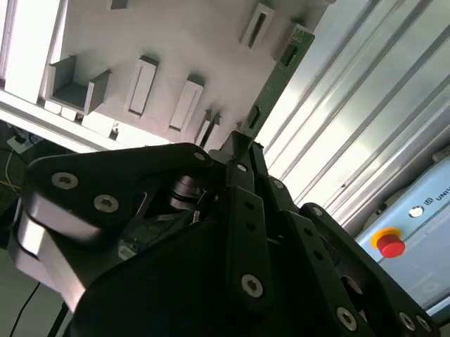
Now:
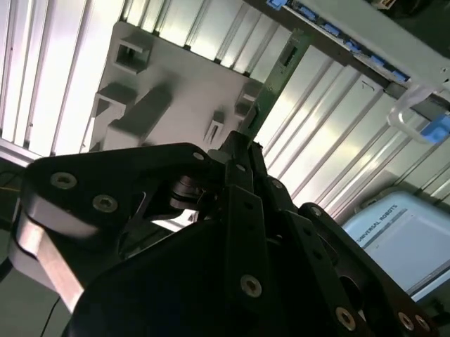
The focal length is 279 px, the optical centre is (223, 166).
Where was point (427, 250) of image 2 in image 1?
out of view
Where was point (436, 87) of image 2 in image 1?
out of view
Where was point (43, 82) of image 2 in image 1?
out of view
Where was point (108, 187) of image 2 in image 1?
on the gripper
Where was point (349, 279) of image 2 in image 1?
on the gripper
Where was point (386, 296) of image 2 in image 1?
on the gripper
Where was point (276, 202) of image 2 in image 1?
on the gripper
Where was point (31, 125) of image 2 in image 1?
out of view
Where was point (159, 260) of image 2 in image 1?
on the gripper
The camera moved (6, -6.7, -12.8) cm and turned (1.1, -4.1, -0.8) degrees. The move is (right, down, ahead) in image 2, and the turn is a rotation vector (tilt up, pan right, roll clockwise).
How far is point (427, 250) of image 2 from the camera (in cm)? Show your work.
Same point in image 1: out of view, so can't triangulate
Depth ≈ 44.7 cm
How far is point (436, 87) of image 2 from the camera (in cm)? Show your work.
Same point in image 1: out of view, so can't triangulate
Depth ≈ 18.2 cm
